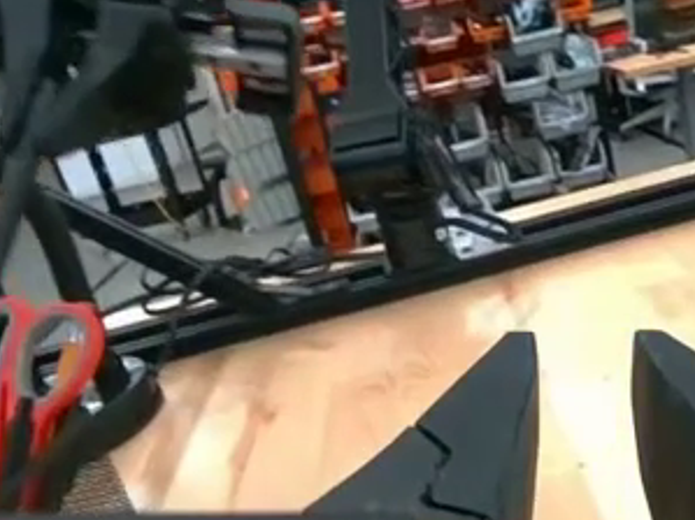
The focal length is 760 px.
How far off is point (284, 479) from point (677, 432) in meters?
0.396

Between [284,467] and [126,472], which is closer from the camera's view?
[284,467]

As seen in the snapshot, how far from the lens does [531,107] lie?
2.136 m

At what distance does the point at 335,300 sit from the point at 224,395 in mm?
129

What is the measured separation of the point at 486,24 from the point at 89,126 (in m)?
1.939

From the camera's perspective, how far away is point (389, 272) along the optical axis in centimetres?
67.8

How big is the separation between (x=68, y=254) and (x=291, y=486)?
0.832 ft

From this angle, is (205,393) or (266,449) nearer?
(266,449)

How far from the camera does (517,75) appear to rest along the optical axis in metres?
2.125

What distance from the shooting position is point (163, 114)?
375mm

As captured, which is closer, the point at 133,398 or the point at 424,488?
the point at 424,488

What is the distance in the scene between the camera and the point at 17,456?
343 mm

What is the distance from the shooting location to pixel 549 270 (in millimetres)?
623

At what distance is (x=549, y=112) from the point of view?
83.58 inches

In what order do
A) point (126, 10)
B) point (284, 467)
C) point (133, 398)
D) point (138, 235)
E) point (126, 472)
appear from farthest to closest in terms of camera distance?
point (138, 235) > point (133, 398) > point (126, 472) > point (284, 467) > point (126, 10)

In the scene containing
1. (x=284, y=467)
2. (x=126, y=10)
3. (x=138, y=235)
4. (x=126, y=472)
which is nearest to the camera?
(x=126, y=10)

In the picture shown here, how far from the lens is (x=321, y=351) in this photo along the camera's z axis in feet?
1.999

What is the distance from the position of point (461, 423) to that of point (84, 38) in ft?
1.114

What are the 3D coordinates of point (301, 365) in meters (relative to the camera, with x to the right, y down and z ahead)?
(-0.032, 0.081, 0.598)

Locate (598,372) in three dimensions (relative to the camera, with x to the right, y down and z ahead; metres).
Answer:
(0.155, 0.070, 0.448)

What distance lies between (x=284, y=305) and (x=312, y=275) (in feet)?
0.186

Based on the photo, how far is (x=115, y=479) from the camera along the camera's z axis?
0.381 meters

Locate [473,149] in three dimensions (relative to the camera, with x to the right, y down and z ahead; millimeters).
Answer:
(376, -329, 2204)
